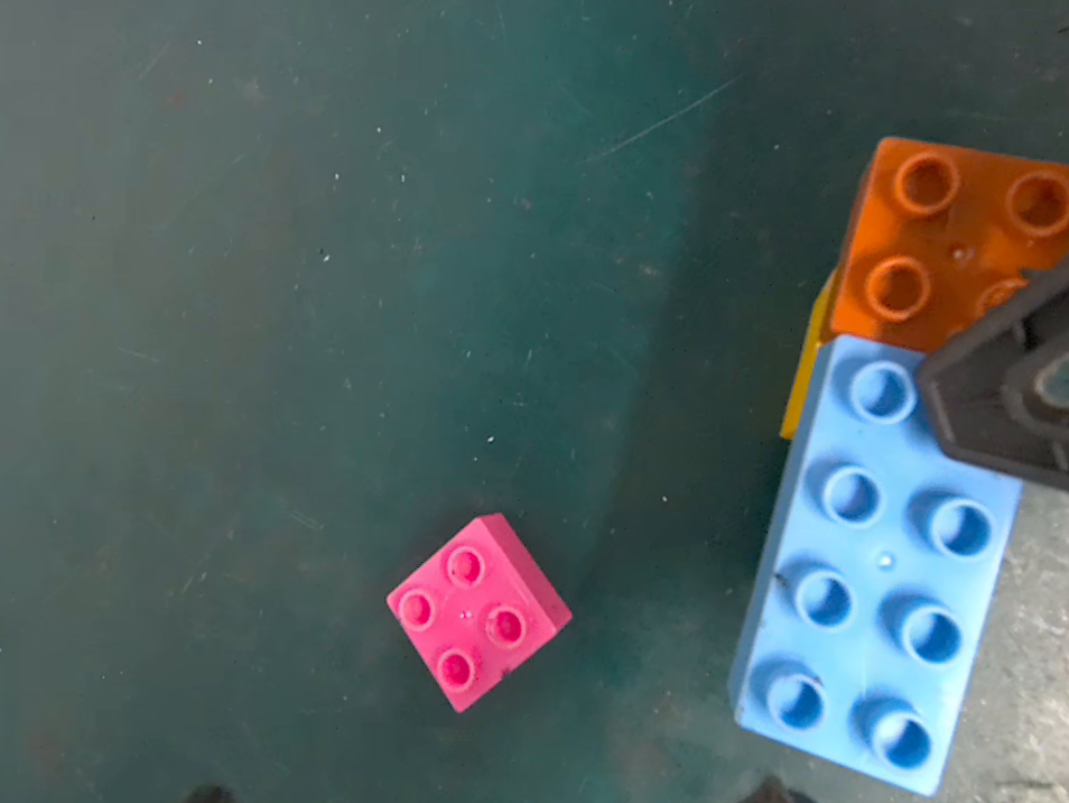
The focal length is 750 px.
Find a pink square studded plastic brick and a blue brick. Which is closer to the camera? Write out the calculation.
Pink square studded plastic brick: pixel (480, 610), depth ≈ 17.7 cm
Blue brick: pixel (891, 522), depth ≈ 11.7 cm
Comparison: 11.7 < 17.7
Closer to the camera: blue brick
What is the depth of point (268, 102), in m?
0.22
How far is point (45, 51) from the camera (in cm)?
25.1
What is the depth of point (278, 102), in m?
0.22
